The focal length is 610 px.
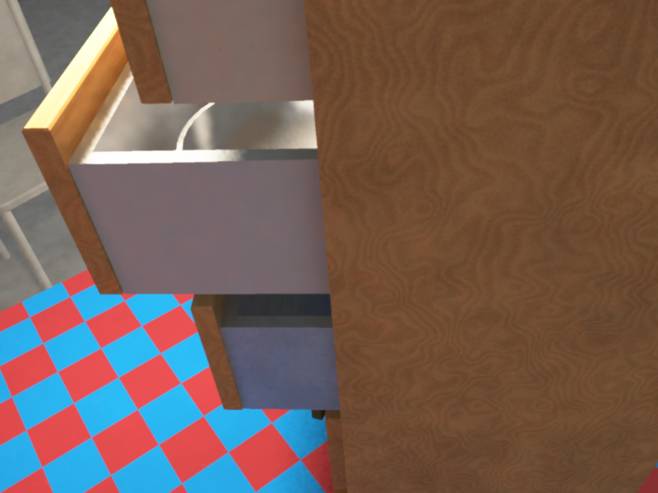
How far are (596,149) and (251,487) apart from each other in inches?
19.09

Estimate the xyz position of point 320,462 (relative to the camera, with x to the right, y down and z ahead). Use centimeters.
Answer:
(-0.9, 21.3, 60.7)

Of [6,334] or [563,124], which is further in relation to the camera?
[6,334]

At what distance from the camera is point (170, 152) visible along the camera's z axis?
26.4 centimetres

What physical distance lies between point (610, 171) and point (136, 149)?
22.3 centimetres

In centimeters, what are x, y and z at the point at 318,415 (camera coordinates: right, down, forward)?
(-1.0, 15.8, 57.4)

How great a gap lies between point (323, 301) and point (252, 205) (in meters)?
0.19

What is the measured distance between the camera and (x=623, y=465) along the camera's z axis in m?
0.40

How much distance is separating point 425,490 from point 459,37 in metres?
0.34

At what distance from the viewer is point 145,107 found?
33.0 centimetres

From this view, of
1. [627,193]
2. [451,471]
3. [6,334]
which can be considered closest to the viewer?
[627,193]

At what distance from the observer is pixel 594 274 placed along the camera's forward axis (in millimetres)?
276

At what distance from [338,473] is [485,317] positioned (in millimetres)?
208

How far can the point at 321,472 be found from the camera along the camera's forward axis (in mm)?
600

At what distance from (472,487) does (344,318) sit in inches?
8.01

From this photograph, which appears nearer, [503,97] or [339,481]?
[503,97]

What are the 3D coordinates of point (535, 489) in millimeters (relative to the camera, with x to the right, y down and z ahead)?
(143, 169, 426)

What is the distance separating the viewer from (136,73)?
0.23 meters

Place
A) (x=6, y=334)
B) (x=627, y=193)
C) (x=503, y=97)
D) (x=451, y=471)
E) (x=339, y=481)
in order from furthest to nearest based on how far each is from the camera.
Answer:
(x=6, y=334) → (x=339, y=481) → (x=451, y=471) → (x=627, y=193) → (x=503, y=97)

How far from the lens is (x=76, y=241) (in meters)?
0.29

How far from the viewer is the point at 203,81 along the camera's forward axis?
0.23 m

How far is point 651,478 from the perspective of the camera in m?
0.58
